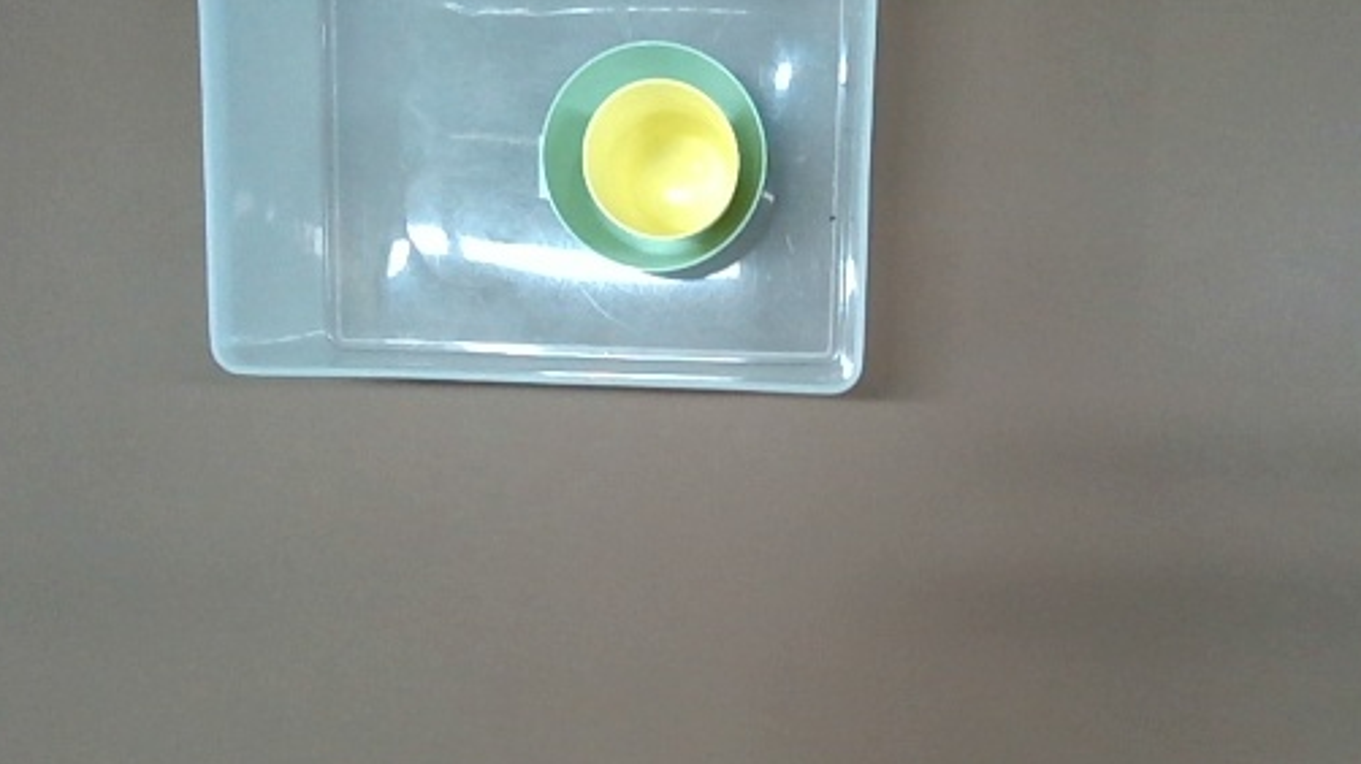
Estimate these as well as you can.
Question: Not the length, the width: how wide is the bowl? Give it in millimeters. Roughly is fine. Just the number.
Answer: 120

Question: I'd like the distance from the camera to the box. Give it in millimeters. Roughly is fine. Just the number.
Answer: 543

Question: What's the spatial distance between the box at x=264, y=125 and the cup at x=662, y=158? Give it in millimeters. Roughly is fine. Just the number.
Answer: 206

